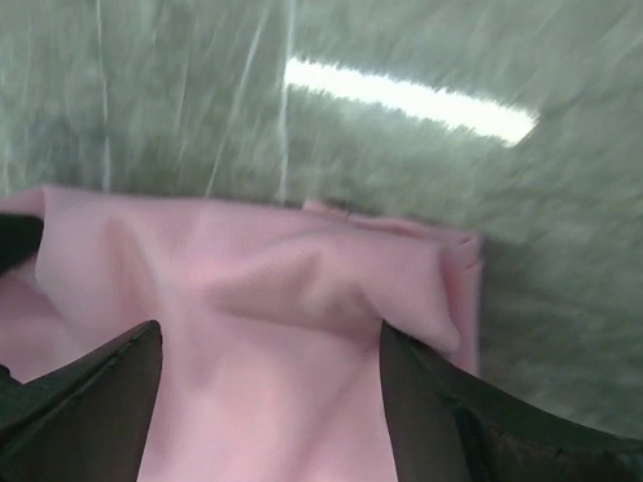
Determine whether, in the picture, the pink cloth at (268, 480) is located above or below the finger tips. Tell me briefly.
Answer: The pink cloth at (268, 480) appears below the finger tips in the picture.
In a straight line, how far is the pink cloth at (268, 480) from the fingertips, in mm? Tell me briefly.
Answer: Roughly 71 millimeters.
